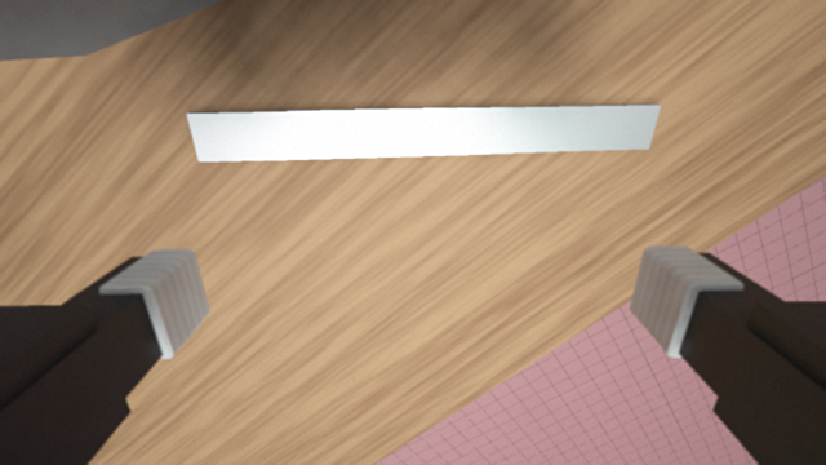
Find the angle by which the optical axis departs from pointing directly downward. roughly 27°
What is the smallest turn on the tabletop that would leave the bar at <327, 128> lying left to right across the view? roughly 0°
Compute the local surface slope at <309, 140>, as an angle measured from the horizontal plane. roughly 0°
